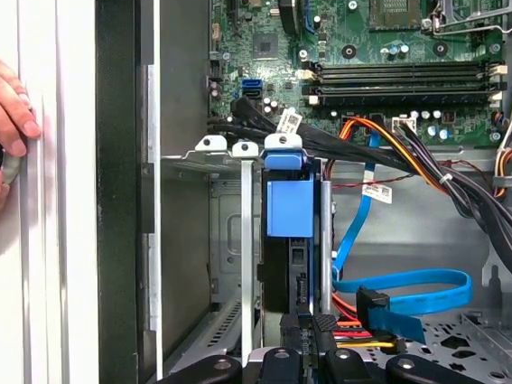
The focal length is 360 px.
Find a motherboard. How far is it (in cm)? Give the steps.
Location: (336, 46)
Edges: (210, 59), (503, 59)
Span in pixels = 503 - 210 = 293 px
Actual span: about 24.4 cm
Depth = focal length * actual span / span in pixels = 360 * 24.4 / 293 = 30.0 cm
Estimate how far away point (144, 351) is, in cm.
16.2
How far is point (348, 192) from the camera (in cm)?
32.2
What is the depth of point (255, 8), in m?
0.309
